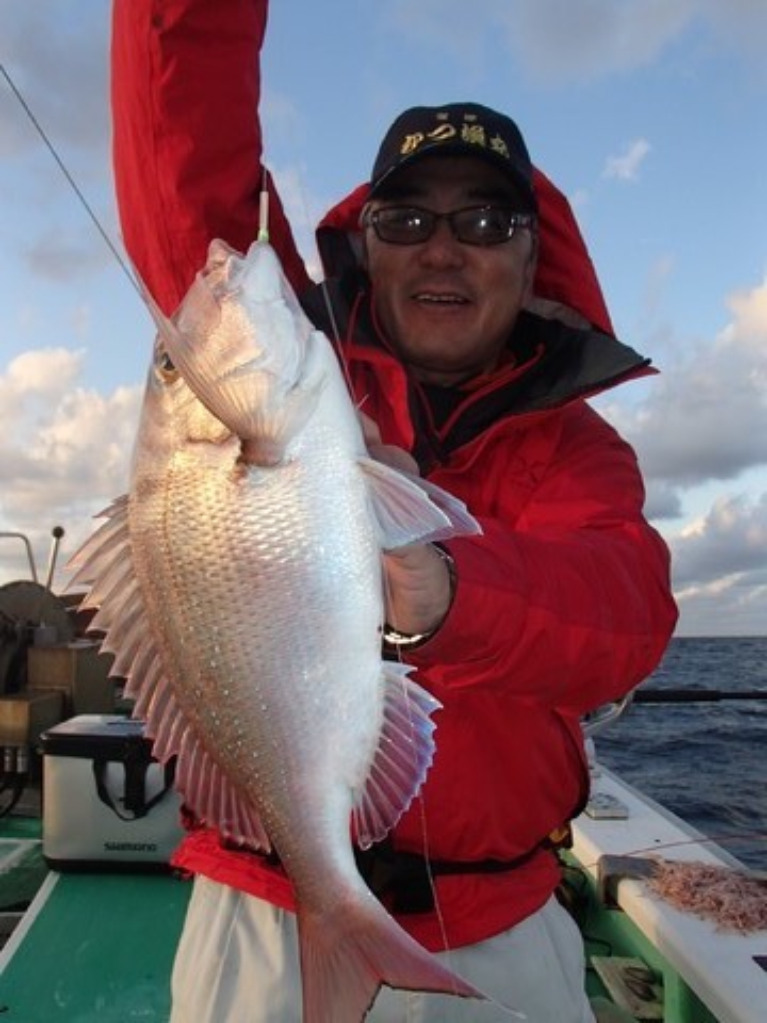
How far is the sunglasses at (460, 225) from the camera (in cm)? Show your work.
Endpoints: (363, 222), (532, 225)
Physical span ≈ 17.3 cm
Span in pixels = √((532 − 363)² + (225 − 222)²) = 169 px
Focal length ≈ 830 px
Distance from the camera = focal length × physical span / span in pixels = 830 × 17.3 / 169 = 85.0 cm
